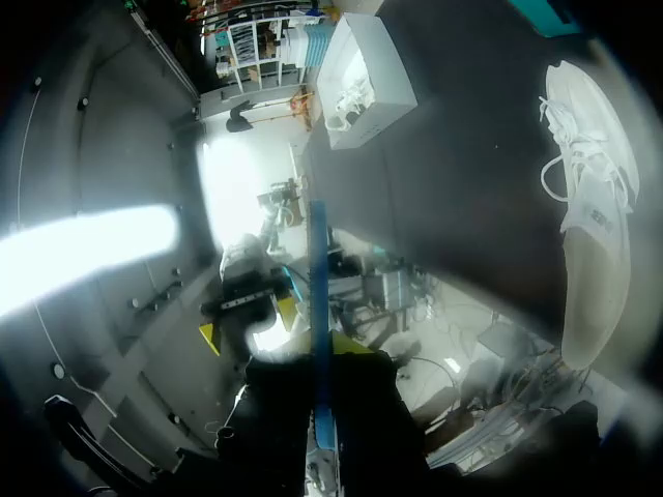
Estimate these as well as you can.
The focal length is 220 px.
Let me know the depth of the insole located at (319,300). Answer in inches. 3.5 in.
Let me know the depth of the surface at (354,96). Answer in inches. 17.2 in.
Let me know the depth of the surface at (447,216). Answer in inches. 15.1 in.
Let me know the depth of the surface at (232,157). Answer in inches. 158.5 in.
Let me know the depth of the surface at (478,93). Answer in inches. 7.9 in.
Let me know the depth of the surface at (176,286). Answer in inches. 127.9 in.
